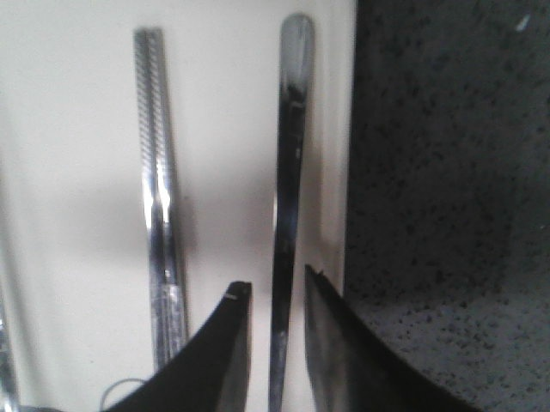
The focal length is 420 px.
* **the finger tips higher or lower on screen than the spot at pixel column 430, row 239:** Lower
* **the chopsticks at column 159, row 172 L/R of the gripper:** Left
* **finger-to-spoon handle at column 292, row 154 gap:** 47 mm
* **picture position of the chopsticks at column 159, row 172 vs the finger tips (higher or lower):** Higher
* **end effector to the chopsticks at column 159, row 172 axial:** 28 mm
